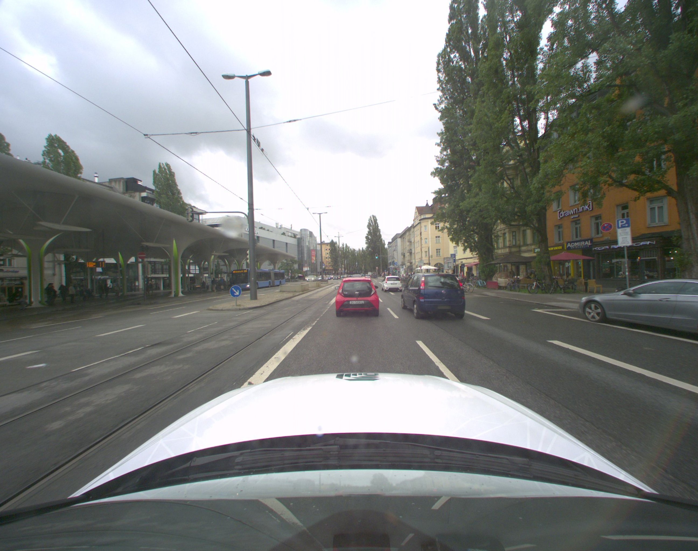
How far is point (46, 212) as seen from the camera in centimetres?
1855

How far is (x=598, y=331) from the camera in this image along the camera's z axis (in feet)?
22.2

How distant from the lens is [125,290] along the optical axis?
35.8m

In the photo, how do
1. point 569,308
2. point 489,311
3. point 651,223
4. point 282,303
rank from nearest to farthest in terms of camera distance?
1. point 489,311
2. point 569,308
3. point 282,303
4. point 651,223

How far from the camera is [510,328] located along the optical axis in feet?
23.9

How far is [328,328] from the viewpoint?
24.1ft

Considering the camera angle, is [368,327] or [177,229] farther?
[177,229]

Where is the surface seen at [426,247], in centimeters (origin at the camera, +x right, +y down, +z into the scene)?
(2148, -787, 7770)

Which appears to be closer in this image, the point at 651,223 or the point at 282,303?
the point at 282,303

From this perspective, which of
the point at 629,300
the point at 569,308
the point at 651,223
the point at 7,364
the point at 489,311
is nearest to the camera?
the point at 7,364

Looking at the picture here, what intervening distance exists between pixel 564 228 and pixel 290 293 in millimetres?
27057

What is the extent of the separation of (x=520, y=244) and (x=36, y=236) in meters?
46.2

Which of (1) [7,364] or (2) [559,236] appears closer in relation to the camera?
(1) [7,364]

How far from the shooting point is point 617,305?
7.38m

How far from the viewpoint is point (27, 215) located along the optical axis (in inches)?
713

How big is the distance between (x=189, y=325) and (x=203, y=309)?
16.3ft

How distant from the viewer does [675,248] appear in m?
10.6

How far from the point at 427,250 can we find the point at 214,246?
58.6 metres

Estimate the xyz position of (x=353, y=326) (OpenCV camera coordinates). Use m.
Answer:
(-0.01, 1.52, 7.64)

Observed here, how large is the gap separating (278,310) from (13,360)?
7.53m

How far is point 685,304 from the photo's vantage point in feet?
19.4

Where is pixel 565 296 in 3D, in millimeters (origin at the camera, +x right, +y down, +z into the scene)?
(11952, 1274, 14728)

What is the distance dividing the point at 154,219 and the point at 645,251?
37230 mm
